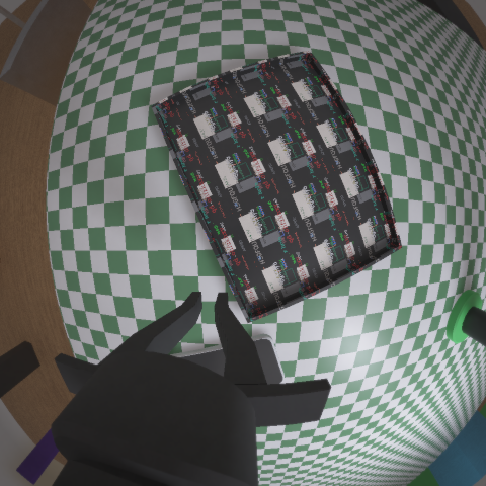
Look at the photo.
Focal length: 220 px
For the point at (151, 53) versus the tray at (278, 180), the item nearer the tool tip is the tray.
Seen from the wrist camera, the point at (287, 138) sits off the gripper axis vertically, at 0.14 metres up.
To point right at the point at (191, 25), I need to shift 0.04 metres left and 0.31 metres up.
